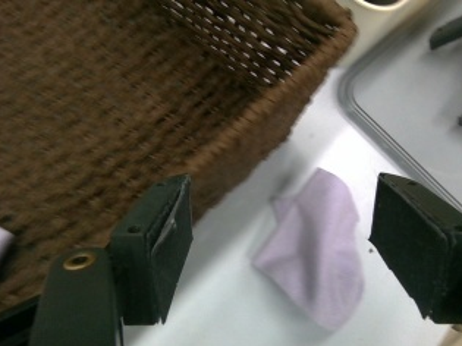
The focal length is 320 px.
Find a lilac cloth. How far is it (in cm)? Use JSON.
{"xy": [319, 245], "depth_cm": 23.5}
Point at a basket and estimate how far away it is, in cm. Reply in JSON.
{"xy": [88, 94], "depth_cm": 23.9}
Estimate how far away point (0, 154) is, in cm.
21.6
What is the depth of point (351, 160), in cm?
26.0
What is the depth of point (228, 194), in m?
0.229
